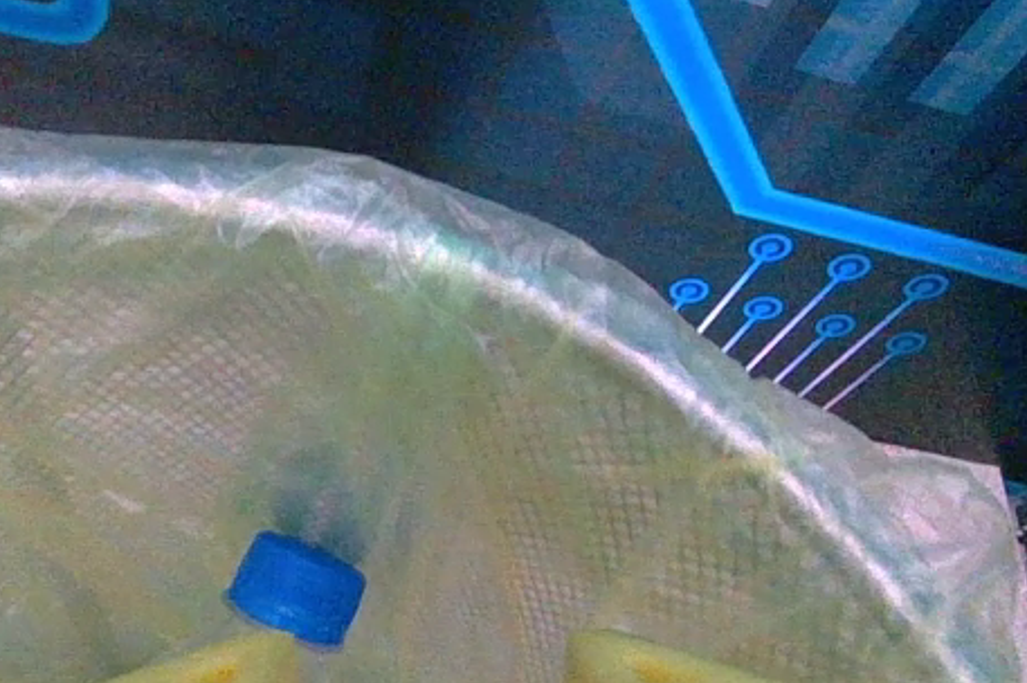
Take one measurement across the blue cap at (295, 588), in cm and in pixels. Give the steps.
Actual size ≈ 2.9 cm
Opposite edges: (241, 564), (354, 615)
Size in pixels = √((354 - 241)² + (615 - 564)²) = 124 px
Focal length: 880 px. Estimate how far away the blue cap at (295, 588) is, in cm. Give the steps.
Distance from the camera = focal length × actual size / size in pixels = 880 × 2.9 / 124 = 20.6 cm
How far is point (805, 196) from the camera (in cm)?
34.7
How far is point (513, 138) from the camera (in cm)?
34.1
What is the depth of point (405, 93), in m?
0.328
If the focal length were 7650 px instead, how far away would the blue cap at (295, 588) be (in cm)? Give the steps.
Distance from the camera = focal length × actual size / size in pixels = 7650 × 2.9 / 124 = 178.9 cm
